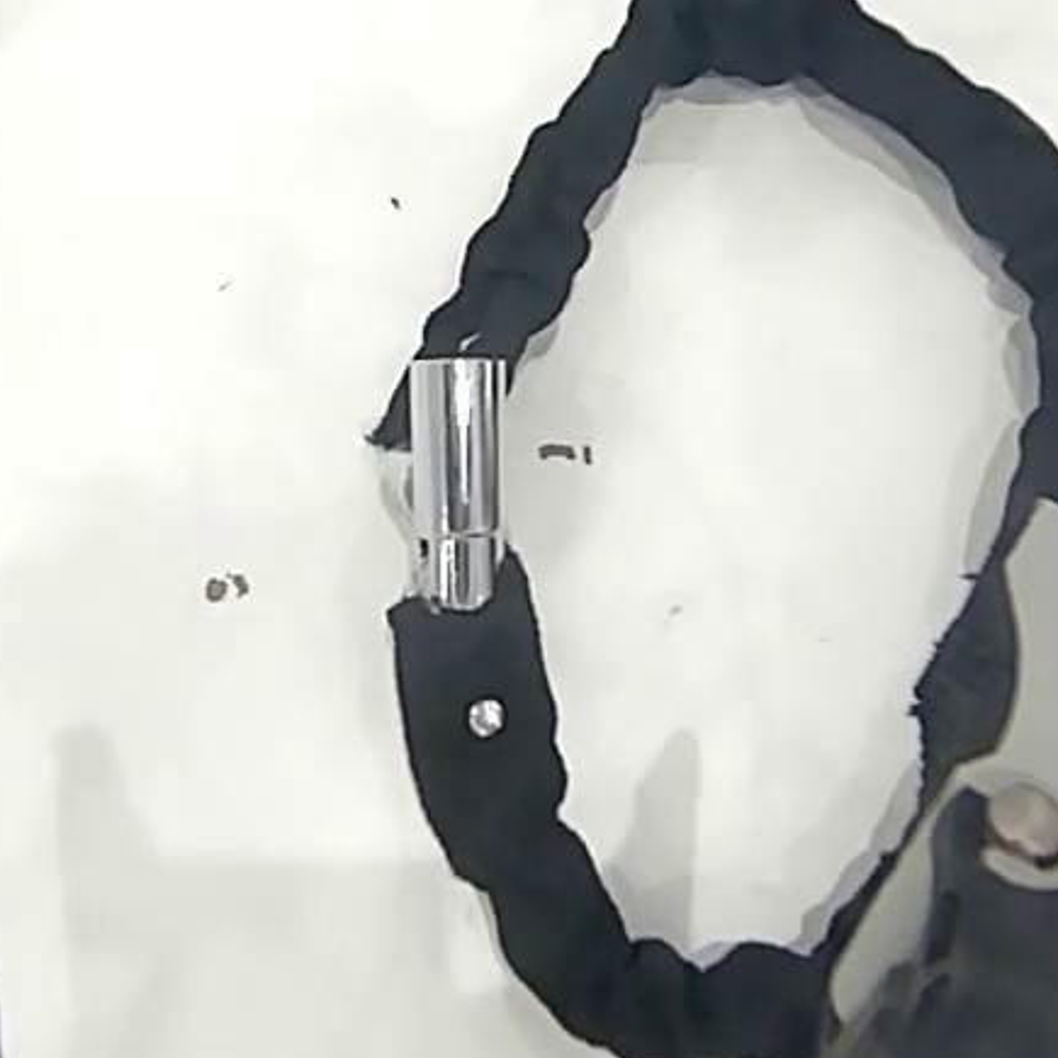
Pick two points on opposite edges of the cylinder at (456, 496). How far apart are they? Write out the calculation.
True span ≈ 5.0 cm
Edges: (456, 358), (456, 611)
Span in the image = 611 − 358 = 253 px
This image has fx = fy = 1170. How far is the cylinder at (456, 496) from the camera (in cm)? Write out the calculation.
Depth = focal length × true span / span in the image = 1170 × 5.0 / 253 = 23.1 cm
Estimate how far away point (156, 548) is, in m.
0.257
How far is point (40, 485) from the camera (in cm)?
26.3
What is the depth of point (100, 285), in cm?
28.3
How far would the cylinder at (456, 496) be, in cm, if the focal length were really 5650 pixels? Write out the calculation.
Depth = focal length × true span / span in the image = 5650 × 5.0 / 253 = 111.7 cm
